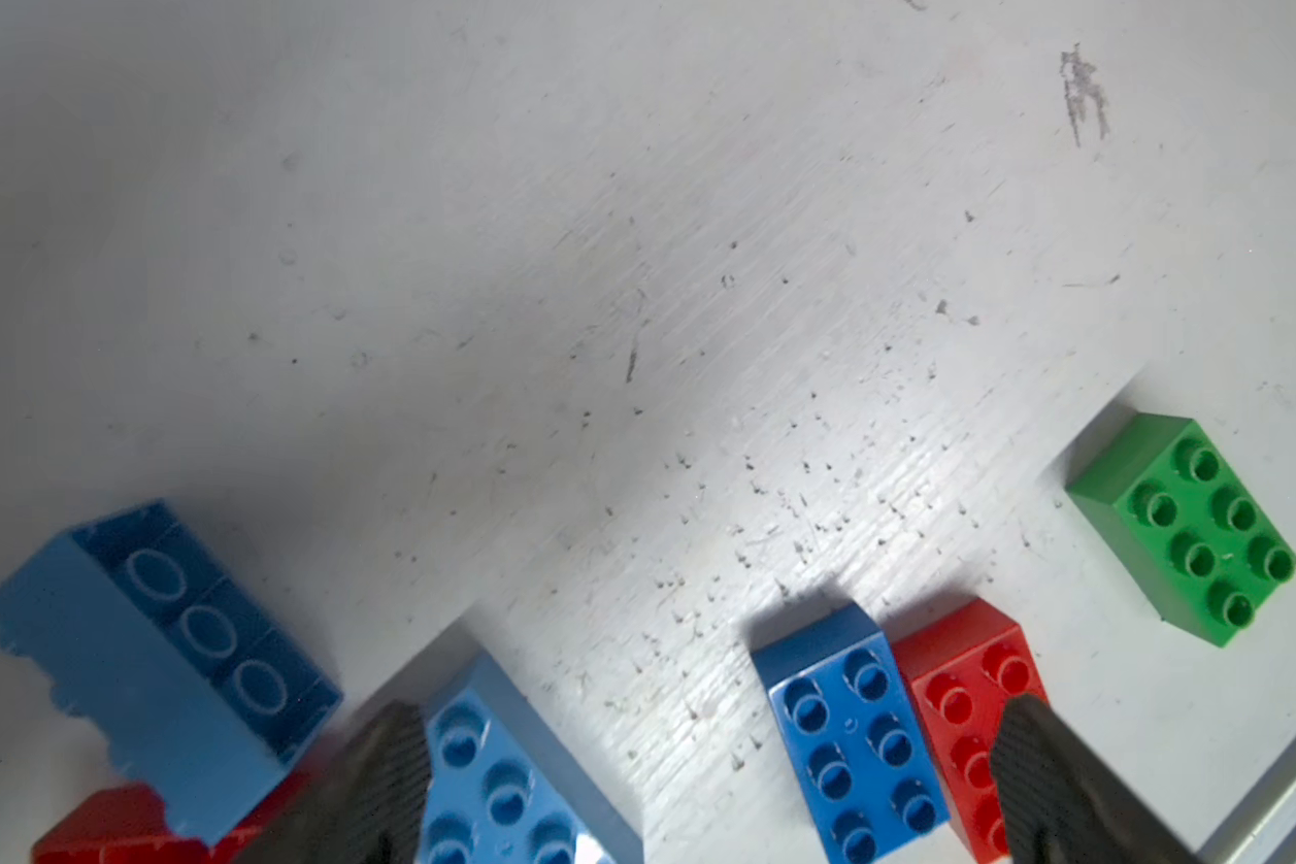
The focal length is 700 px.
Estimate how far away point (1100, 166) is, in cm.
19.6
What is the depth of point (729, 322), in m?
0.181
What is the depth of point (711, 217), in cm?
18.1
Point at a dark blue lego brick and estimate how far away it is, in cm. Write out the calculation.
Location: (849, 724)
Opposite edges: (791, 761), (914, 715)
Span in the image = √((914 - 791)² + (761 - 715)²) = 131 px
Actual span ≈ 3.1 cm
Depth = focal length × actual span / span in the image = 700 × 3.1 / 131 = 16.6 cm
